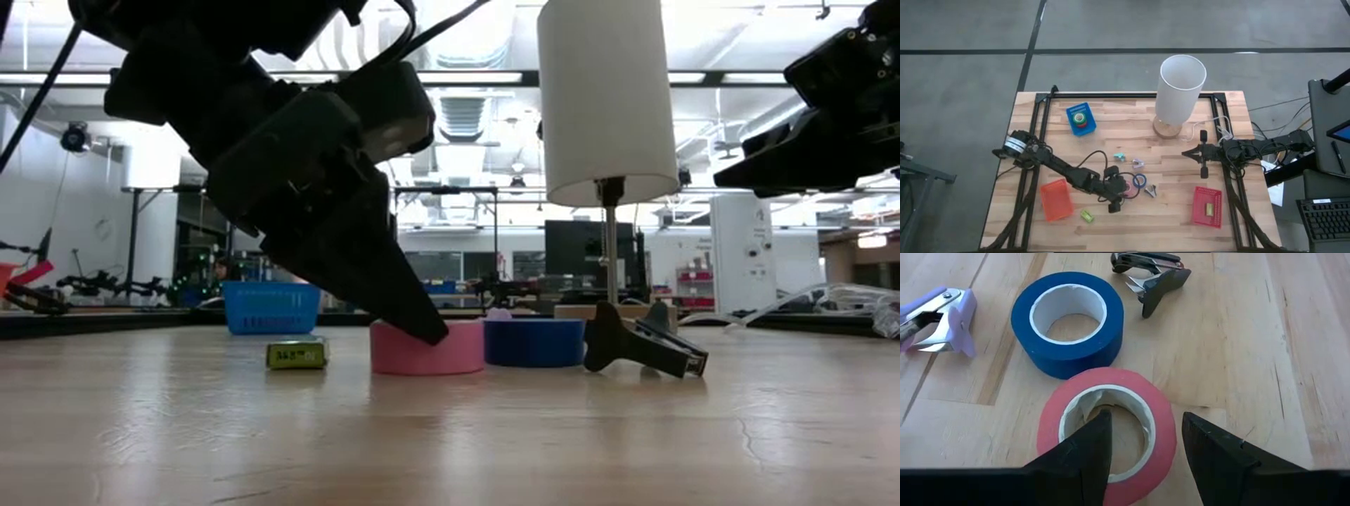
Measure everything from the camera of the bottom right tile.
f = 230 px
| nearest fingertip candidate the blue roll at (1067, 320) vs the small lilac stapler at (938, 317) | The blue roll. |
